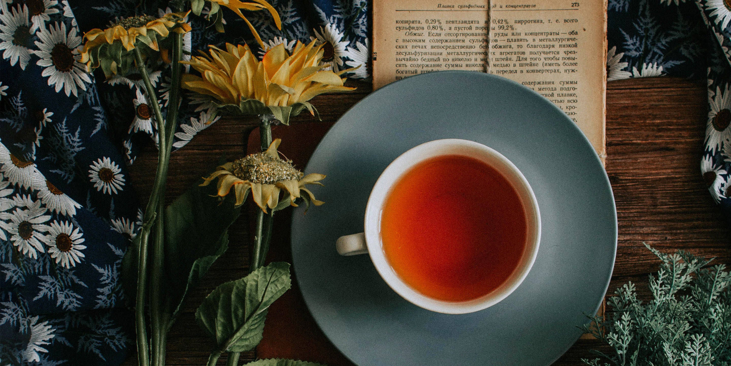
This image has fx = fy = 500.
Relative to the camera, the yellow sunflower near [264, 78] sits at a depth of 24 cm.
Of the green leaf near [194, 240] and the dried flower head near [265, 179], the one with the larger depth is the green leaf.
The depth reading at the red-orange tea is 29 cm.
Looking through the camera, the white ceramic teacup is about 26 cm away.
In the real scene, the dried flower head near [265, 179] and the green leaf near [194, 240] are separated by 8 cm, point to point.
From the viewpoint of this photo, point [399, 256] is 28 cm away.
